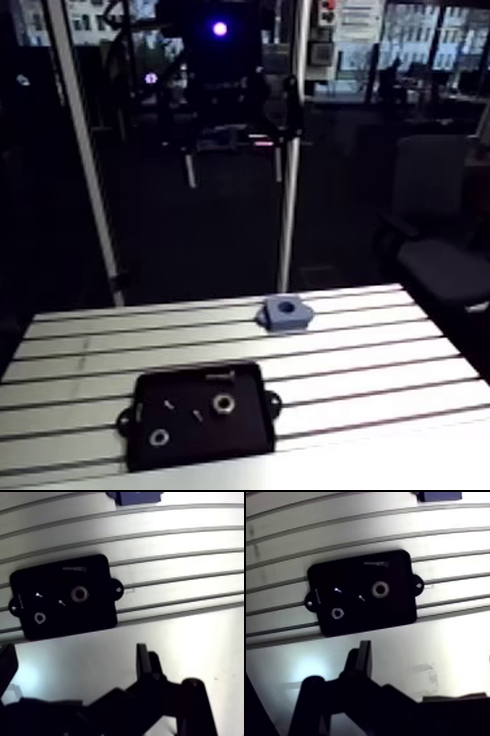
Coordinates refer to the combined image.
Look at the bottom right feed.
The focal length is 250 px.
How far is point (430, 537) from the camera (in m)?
0.467
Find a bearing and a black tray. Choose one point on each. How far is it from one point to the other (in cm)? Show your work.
Bearing: pixel (380, 590), depth ≈ 48.7 cm
Black tray: pixel (394, 612), depth ≈ 50.5 cm
Difference in the image plane ≈ 5.1 cm
Depth difference = 50.5 - 48.7 = 1.8 cm
Total distance = sqrt(difference in the image plane^2 + depth difference^2) = sqrt(5.1^2 + 1.8^2) = 5.4 cm
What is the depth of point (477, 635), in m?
0.552
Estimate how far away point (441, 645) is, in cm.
55.5
